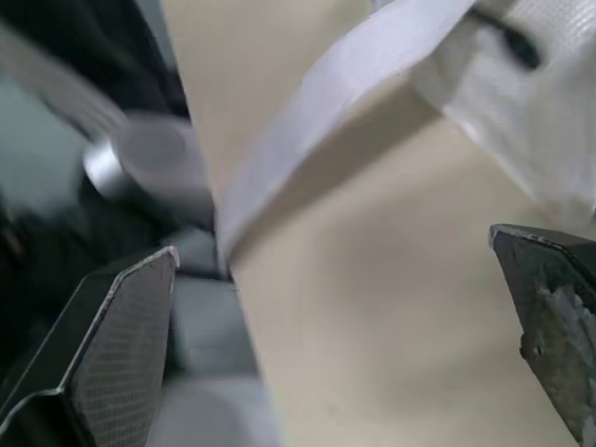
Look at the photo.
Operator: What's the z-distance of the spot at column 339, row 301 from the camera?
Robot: ~16.9 cm
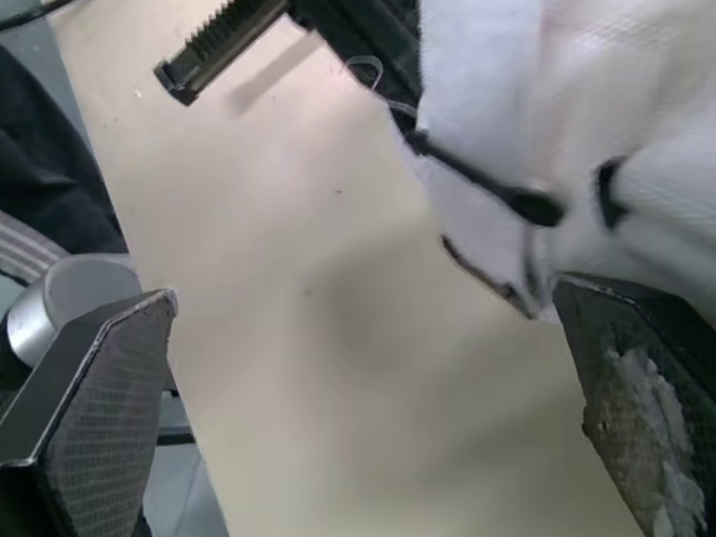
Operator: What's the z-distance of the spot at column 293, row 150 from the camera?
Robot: ~19.3 cm
